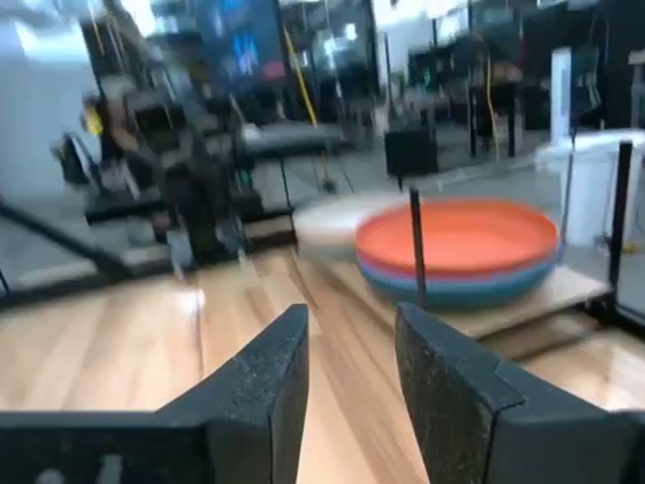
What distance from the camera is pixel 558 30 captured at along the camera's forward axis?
4.201 meters

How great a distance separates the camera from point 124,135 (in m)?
0.577

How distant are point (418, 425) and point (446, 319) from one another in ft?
1.001

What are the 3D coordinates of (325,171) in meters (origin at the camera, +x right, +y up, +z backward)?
(0.011, 0.245, -1.525)

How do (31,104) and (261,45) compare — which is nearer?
(261,45)

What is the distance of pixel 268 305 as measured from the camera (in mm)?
570

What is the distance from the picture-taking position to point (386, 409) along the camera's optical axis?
35.7 centimetres

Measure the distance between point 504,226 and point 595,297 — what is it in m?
0.115

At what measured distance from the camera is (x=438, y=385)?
0.077 m

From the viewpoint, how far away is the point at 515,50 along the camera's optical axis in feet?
13.683

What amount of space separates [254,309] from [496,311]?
305mm

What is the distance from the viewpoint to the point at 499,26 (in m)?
4.117

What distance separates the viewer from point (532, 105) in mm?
4410

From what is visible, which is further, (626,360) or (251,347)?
(626,360)

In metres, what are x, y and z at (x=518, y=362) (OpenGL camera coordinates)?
(0.175, -0.108, -0.389)

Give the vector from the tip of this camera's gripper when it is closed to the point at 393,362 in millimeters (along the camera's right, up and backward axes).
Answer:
(59, -96, -309)

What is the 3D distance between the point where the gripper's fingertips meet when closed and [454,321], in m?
0.291

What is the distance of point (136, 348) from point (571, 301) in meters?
0.465

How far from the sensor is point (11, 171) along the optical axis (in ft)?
11.038

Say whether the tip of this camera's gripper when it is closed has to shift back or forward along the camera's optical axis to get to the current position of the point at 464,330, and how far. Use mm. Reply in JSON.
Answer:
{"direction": "forward", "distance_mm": 253}

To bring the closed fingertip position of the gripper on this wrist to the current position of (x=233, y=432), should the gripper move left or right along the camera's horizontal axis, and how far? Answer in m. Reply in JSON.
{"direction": "left", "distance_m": 0.019}

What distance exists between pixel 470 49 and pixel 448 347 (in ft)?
15.720

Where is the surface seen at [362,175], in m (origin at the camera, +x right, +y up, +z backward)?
(0.406, 0.682, -4.500)

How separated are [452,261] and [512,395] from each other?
1.252 feet

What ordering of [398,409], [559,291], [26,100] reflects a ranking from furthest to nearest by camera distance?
1. [26,100]
2. [559,291]
3. [398,409]

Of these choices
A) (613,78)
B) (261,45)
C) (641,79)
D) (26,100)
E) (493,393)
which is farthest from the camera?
(613,78)
